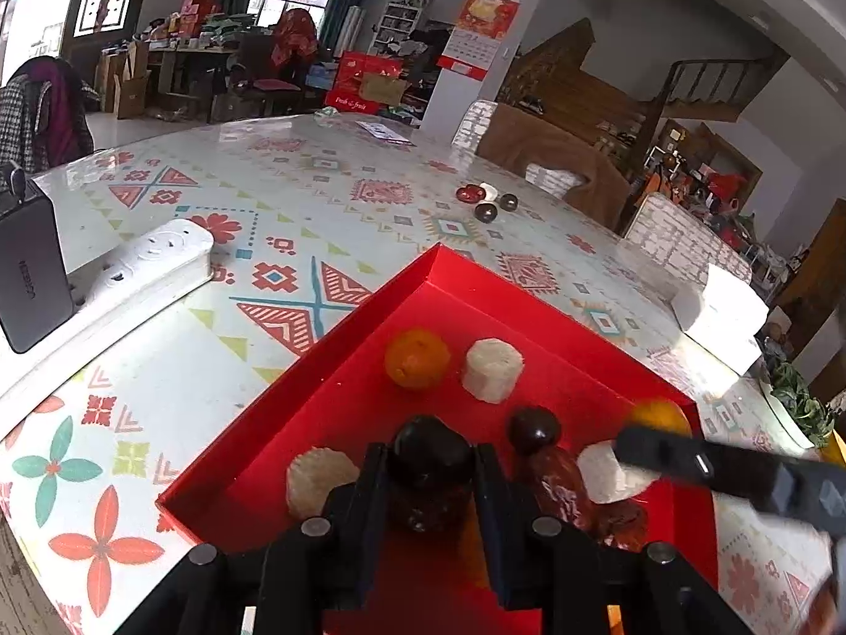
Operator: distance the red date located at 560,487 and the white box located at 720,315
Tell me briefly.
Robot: Looks like 42.7 centimetres.
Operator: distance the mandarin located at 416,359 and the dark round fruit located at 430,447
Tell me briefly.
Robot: Looks like 7.7 centimetres.
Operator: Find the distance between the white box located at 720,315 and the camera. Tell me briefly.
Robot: Looks like 40.1 centimetres.
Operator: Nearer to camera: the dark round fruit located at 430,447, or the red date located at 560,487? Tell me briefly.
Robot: That's the dark round fruit.
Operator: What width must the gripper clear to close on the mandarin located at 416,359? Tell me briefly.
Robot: Just about 3.2 centimetres.
